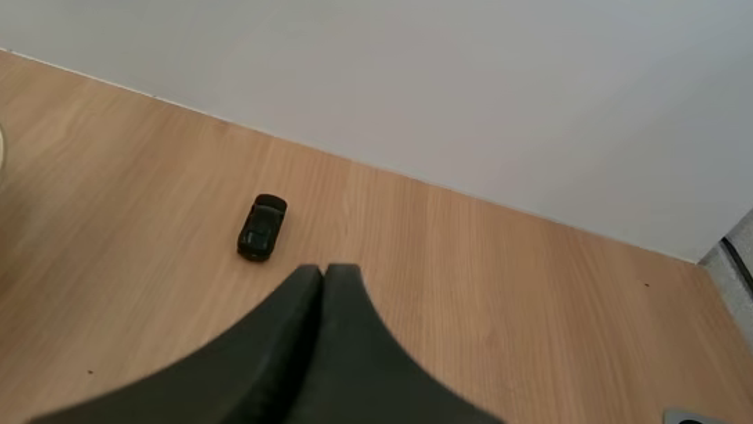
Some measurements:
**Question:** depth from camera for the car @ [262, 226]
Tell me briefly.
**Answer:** It's about 0.417 m away.

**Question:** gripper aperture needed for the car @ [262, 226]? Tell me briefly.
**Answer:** roughly 0.027 m

